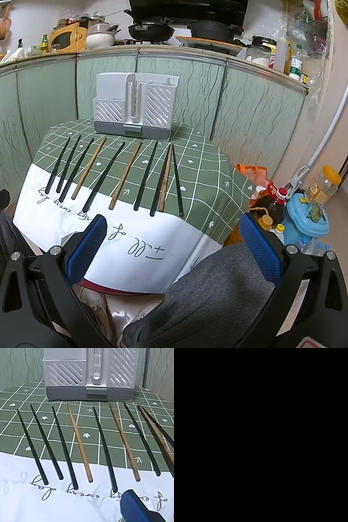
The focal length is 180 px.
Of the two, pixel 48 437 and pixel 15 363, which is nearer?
pixel 48 437

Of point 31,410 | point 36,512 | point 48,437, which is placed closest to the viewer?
point 36,512

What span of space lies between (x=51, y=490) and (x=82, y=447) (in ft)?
0.356

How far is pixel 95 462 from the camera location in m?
0.303

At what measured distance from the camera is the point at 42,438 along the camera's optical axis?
34.4 cm

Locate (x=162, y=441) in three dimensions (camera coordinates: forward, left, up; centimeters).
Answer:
(36.0, -15.9, -1.2)

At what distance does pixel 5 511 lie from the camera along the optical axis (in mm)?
213

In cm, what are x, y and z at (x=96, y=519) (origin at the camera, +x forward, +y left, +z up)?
(21.5, -1.6, -10.5)

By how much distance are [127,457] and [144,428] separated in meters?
0.111

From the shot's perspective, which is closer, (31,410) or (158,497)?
(158,497)

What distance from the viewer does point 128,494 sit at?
108mm

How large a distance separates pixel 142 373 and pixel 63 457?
2.292ft

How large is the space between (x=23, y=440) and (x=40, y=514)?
0.535 ft

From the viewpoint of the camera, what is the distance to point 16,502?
0.730ft

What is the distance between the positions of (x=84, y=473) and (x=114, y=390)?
27.1 cm

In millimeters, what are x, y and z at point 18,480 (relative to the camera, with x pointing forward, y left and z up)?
(251, 99, -67)

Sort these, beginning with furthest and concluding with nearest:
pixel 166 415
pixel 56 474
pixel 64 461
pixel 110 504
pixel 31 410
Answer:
pixel 166 415 → pixel 31 410 → pixel 64 461 → pixel 56 474 → pixel 110 504

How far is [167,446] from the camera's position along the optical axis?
0.356m

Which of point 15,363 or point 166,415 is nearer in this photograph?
point 166,415

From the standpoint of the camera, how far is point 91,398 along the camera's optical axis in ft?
1.569

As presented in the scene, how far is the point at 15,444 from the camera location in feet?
1.052

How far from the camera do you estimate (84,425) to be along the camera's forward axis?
387 mm

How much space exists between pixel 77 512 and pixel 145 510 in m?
0.149
